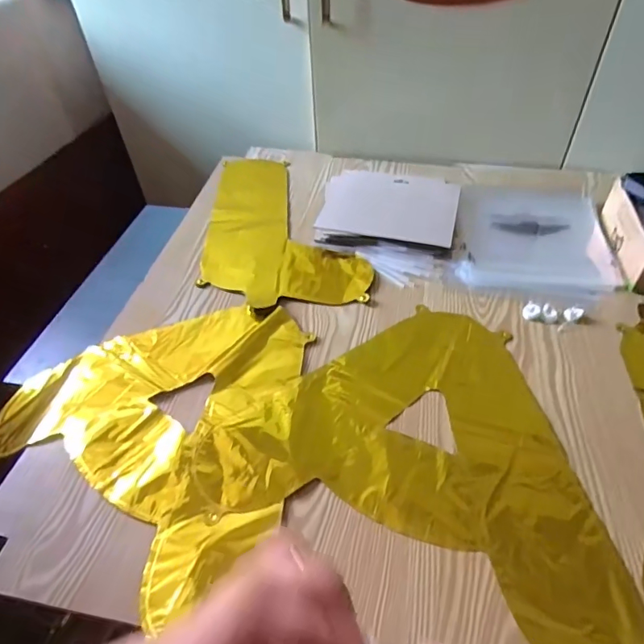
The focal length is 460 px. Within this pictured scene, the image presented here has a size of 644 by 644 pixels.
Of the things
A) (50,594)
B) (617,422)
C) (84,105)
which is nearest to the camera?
(50,594)

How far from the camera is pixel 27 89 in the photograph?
3.256ft

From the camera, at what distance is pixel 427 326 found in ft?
1.92

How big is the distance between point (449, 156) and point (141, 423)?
0.78 metres

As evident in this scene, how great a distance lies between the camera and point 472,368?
531mm

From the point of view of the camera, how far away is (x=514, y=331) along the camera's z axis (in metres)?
0.57

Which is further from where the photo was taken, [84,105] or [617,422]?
[84,105]

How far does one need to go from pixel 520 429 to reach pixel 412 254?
30.2cm

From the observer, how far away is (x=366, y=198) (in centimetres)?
75.1

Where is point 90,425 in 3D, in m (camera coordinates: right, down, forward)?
(-0.250, 0.111, 0.496)

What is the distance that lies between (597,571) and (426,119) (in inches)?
31.18

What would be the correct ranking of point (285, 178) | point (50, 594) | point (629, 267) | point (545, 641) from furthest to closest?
point (285, 178)
point (629, 267)
point (50, 594)
point (545, 641)

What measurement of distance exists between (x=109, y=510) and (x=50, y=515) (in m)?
0.06

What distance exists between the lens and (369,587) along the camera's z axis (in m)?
0.38

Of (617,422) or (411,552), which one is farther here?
(617,422)

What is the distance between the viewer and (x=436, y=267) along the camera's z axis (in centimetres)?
65.9

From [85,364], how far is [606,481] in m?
0.58

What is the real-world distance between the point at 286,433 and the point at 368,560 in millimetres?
146

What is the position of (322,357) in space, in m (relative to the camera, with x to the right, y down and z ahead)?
(0.000, 0.043, 0.554)

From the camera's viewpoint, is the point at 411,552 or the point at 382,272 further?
the point at 382,272

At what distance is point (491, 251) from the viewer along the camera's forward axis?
26.56 inches

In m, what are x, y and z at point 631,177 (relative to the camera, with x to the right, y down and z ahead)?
(0.444, -0.207, 0.654)

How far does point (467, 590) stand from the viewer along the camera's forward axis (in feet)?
1.23
